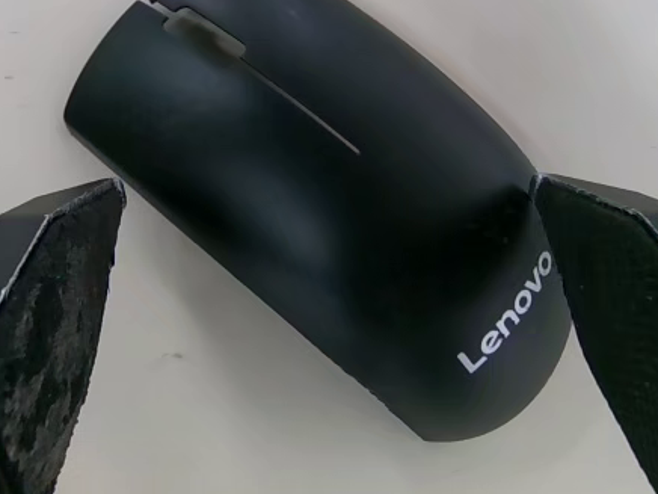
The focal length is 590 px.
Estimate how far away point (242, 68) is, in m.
0.109
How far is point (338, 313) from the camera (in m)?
0.100
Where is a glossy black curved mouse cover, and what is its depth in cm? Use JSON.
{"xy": [328, 165], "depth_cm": 10.4}
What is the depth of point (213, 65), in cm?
10.9
